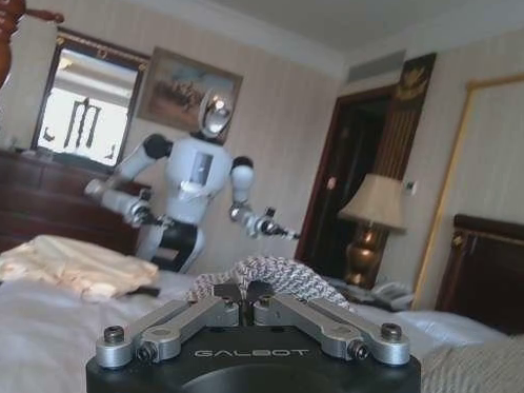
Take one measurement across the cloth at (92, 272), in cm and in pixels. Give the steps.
Actual size ≈ 46.4 cm
Endpoints: (2, 253), (145, 284)
Size in the image = √((145 - 2)² + (284 - 253)²) = 146 px
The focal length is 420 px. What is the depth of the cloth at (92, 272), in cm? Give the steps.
Distance from the camera = focal length · actual size / size in the image = 420 · 46.4 / 146 = 133.5 cm
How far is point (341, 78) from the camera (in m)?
3.99
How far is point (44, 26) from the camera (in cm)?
324.6
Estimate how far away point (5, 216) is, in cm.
288.1
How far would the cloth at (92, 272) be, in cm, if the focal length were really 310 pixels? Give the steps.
Distance from the camera = focal length · actual size / size in the image = 310 · 46.4 / 146 = 98.5 cm
